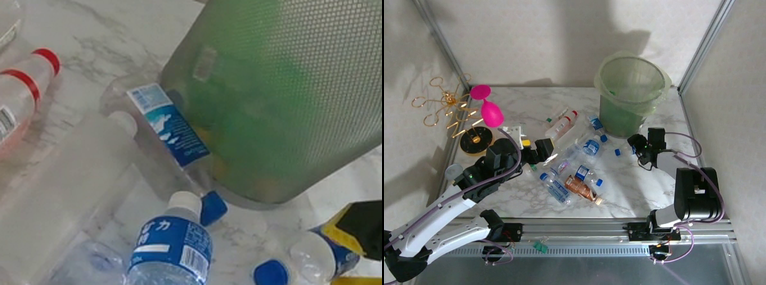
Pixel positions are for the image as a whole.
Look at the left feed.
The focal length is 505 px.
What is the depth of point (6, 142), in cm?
38.3
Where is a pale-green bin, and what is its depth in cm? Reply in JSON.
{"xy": [332, 58], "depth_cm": 37.8}
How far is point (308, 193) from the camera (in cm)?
62.4
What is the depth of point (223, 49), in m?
0.44
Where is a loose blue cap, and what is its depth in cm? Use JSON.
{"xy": [270, 275], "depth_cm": 48.2}
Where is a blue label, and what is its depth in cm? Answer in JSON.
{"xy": [345, 259], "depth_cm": 50.6}
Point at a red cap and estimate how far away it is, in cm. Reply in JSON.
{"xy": [49, 59], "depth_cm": 46.2}
